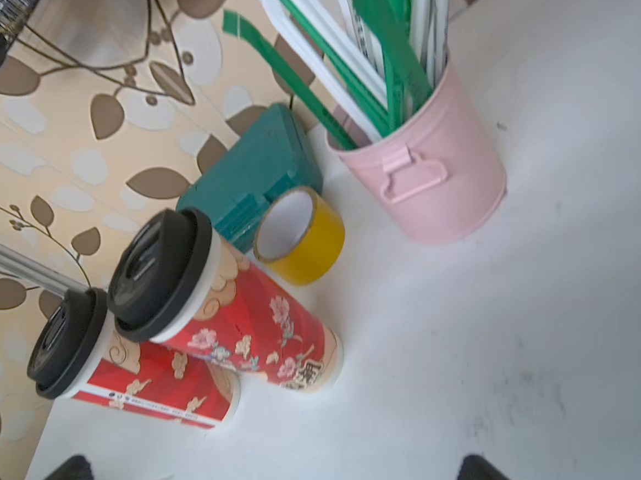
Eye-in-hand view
<question>To pass between the black lid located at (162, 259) and the green straw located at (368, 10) without going around either, which side of the black lid should the fingers skim past, right or left?</question>
<answer>right</answer>
<question>If horizontal pixel positions are counted from the image's left edge, is the black lid's value smaller or larger than the gripper's?</question>
<answer>smaller</answer>
